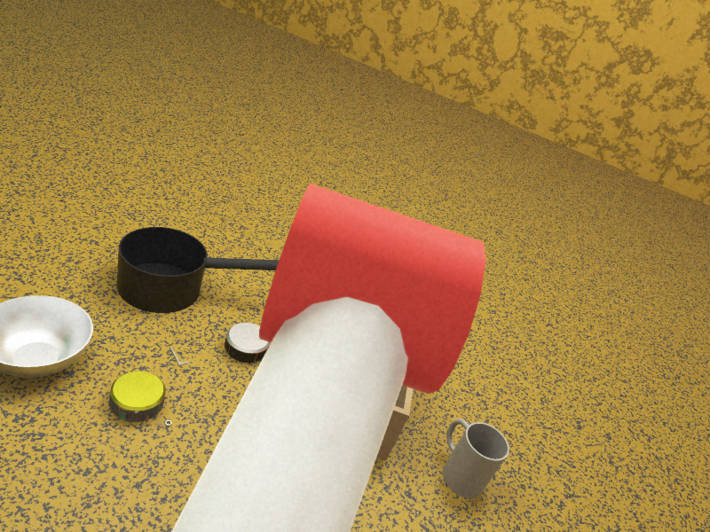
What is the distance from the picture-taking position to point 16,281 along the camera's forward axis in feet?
3.586

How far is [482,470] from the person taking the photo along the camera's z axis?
0.950 meters

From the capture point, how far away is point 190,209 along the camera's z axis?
1476mm

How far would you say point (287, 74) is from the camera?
264.5 cm

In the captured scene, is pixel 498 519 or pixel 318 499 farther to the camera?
pixel 498 519

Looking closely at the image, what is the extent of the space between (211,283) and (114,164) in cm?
54.0

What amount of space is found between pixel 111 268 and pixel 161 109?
0.907m

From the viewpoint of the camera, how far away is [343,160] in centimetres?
203.1

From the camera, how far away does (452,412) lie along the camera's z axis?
45.37 inches

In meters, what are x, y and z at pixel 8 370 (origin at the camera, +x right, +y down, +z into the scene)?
(-0.526, 0.158, 0.869)

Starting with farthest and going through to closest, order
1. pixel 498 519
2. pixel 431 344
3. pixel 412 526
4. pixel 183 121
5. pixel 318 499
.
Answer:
1. pixel 183 121
2. pixel 498 519
3. pixel 412 526
4. pixel 431 344
5. pixel 318 499

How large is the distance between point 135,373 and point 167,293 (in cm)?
20.2

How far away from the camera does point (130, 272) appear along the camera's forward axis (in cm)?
109.1

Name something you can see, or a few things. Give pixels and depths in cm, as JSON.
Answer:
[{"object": "bowl", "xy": [42, 335], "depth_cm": 99.7}, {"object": "can", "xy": [245, 343], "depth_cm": 108.8}, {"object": "pot", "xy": [169, 261], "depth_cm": 125.8}, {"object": "mug", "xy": [470, 465], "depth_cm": 95.4}]

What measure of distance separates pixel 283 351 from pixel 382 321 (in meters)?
0.049

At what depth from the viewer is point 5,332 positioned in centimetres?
96.2

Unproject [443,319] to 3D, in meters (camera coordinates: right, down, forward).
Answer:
(0.043, 0.026, 0.280)

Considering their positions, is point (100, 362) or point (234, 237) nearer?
point (100, 362)
